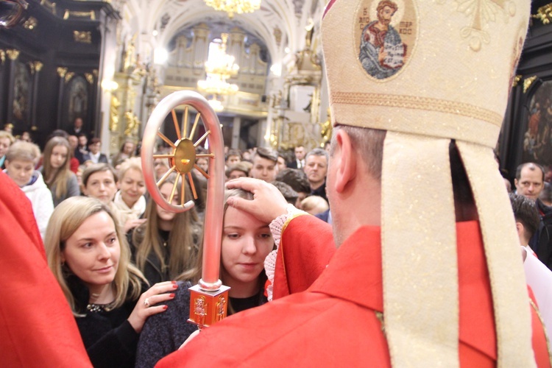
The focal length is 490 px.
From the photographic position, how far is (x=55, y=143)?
16.4ft

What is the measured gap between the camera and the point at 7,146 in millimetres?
6043

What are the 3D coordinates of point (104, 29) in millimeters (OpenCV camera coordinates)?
(-4866, -4387, 13789)

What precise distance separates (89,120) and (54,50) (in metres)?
2.10

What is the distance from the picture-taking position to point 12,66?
1148cm

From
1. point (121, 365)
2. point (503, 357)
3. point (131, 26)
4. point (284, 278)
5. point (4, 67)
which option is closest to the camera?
point (503, 357)

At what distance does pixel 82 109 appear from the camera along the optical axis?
45.7 ft

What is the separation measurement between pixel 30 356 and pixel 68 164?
13.7ft

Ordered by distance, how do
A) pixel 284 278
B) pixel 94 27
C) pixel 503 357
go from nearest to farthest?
pixel 503 357
pixel 284 278
pixel 94 27

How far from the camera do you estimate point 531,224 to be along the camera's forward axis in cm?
312

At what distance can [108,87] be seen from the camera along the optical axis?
573 inches

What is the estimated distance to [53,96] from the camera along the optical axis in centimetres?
1362

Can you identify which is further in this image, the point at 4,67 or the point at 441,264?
the point at 4,67

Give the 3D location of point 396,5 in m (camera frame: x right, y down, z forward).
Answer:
(0.25, -0.37, 1.00)

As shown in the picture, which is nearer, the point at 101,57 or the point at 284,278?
the point at 284,278

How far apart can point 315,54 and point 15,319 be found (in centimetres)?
1643

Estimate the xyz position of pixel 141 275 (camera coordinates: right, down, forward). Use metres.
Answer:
(-0.71, 0.48, 2.56)

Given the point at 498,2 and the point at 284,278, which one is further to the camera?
the point at 284,278

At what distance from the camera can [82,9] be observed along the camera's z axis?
43.9ft

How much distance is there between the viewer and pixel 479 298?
92 cm

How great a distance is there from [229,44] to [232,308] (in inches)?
1191

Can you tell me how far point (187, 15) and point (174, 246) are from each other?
26829 mm

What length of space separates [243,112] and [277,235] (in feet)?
94.7
